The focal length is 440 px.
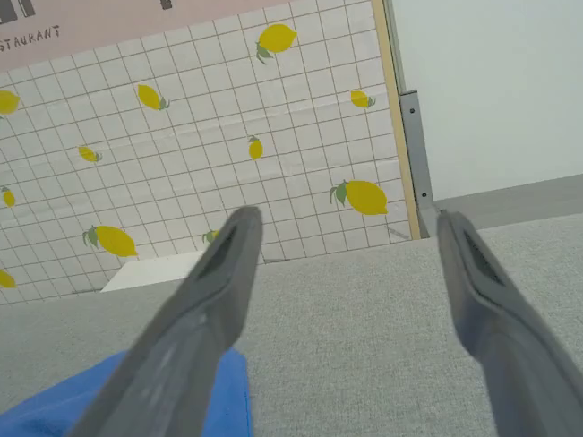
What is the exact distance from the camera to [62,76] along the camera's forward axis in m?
0.896

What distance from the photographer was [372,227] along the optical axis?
95.5cm

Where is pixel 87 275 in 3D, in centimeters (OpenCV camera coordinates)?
(-48.8, 13.4, 112.4)

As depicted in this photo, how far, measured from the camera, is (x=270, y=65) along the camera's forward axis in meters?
0.832

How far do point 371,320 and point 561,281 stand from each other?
14.3 centimetres

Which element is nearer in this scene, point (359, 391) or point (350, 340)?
point (359, 391)

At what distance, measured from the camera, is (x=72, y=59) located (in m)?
0.878

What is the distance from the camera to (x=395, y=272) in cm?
38.7

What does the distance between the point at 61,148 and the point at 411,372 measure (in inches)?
36.54

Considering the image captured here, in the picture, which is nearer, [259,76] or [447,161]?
[259,76]

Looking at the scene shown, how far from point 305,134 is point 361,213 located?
209 millimetres

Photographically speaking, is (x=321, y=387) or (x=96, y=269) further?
(x=96, y=269)

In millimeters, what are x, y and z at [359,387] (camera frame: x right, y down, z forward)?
(43, 103, 277)

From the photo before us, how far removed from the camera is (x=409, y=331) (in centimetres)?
30.9

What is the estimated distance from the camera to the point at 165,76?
2.850 feet

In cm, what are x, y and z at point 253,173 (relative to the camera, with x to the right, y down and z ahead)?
(-7.7, -9.6, 93.8)

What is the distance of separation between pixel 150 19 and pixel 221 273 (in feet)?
2.834

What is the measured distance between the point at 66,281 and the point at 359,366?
1033 millimetres

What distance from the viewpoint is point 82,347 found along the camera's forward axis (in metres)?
0.408

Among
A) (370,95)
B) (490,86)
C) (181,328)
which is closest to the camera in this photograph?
(181,328)

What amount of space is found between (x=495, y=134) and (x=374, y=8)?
1.504 feet

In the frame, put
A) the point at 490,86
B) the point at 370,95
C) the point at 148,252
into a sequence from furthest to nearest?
1. the point at 148,252
2. the point at 490,86
3. the point at 370,95

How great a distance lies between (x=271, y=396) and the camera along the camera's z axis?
292 mm
